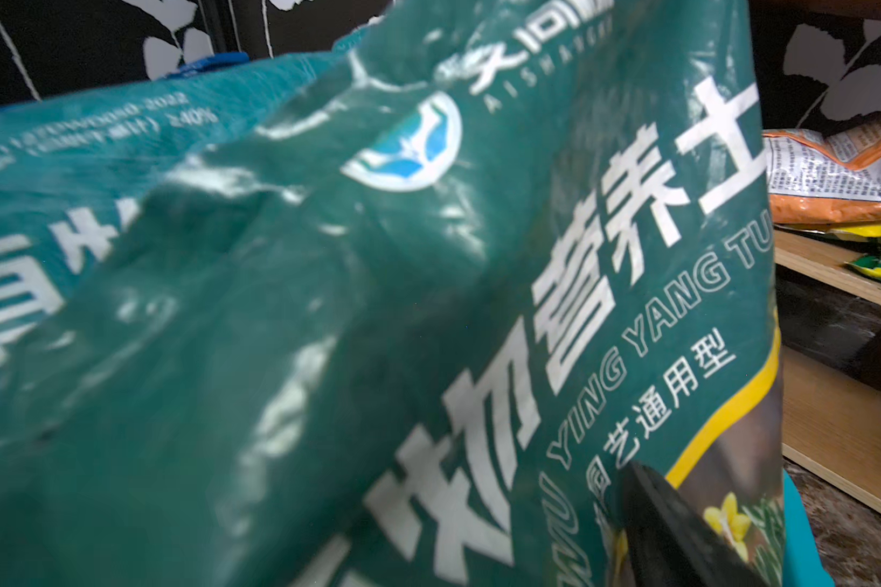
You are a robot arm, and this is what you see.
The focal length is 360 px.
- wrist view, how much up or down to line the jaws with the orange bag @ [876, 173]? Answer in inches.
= 1.2 up
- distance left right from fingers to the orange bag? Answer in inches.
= 11.1 right
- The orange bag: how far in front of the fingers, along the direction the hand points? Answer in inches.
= 8.1
